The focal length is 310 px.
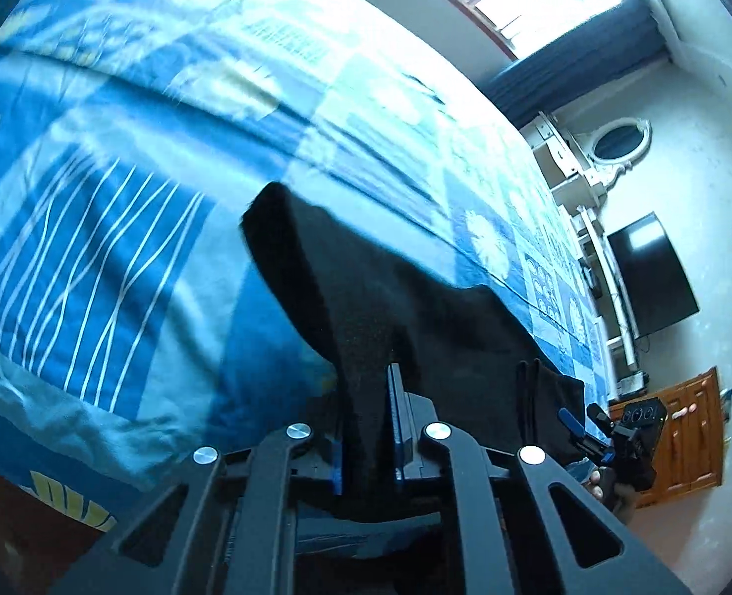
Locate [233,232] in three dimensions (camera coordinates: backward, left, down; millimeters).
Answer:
(-201, 95, -47)

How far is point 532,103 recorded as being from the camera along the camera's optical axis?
2.376 meters

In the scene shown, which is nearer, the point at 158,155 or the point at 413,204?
the point at 158,155

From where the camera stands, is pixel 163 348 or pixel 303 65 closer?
pixel 163 348

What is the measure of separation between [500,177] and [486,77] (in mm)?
2662

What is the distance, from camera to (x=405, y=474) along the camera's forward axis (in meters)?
0.065

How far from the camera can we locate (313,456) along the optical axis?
0.073m

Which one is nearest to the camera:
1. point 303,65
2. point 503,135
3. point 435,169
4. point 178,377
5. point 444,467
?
point 444,467

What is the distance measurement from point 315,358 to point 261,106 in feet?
0.865

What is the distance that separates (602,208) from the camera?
202.8cm

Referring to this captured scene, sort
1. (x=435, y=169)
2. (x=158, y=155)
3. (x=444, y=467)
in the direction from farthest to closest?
(x=435, y=169) → (x=158, y=155) → (x=444, y=467)

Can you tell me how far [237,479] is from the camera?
0.208 feet

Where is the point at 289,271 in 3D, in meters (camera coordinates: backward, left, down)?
(-0.127, 0.032, -0.011)

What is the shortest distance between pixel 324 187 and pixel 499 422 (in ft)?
0.981

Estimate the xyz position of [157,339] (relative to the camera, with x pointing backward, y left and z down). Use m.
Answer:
(-0.145, 0.121, 0.024)

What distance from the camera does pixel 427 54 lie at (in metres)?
0.950

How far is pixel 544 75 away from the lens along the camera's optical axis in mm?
2063

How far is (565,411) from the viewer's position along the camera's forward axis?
329mm

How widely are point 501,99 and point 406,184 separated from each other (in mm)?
3090

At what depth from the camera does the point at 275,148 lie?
0.257 meters

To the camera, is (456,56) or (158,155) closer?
(158,155)

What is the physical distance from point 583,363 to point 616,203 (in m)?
2.295

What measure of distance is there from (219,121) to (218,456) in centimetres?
27.9
